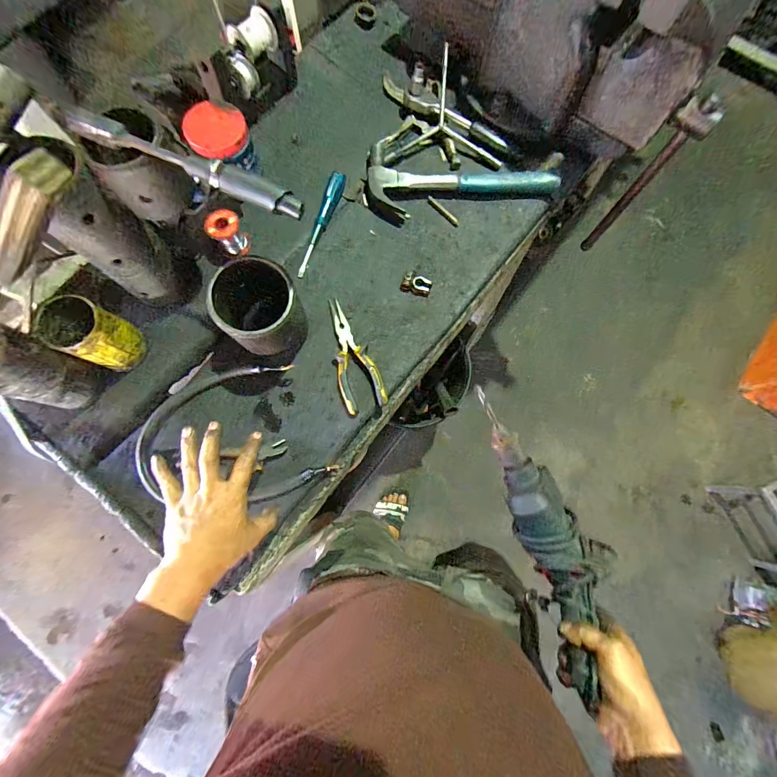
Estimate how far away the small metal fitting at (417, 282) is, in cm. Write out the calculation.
Edge pixels: (402, 279), (431, 289)
Actual span across the view ≈ 5.3 cm
Span in pixels = √((431 - 402)² + (289 - 279)²) = 31 px
Focal length ≈ 360 px
Depth = focal length · actual span / span in pixels = 360 · 5.3 / 31 = 61.5 cm
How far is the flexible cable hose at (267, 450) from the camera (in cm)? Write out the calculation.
Edge pixels: (134, 468), (338, 468)
Actual span across the view ≈ 31.3 cm
Span in pixels = 338 - 134 = 204 px
Depth = focal length · actual span / span in pixels = 360 · 31.3 / 204 = 55.2 cm
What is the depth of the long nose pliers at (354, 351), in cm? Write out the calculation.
Edge pixels: (331, 299), (380, 409)
Actual span across the view ≈ 19.6 cm
Span in pixels = √((380 - 331)² + (409 - 299)²) = 120 px
Depth = focal length · actual span / span in pixels = 360 · 19.6 / 120 = 58.8 cm
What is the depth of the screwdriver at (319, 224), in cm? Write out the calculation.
Edge pixels: (337, 172), (302, 278)
Actual span across the view ≈ 19.5 cm
Span in pixels = √((337 - 302)² + (278 - 172)²) = 112 px
Depth = focal length · actual span / span in pixels = 360 · 19.5 / 112 = 62.7 cm
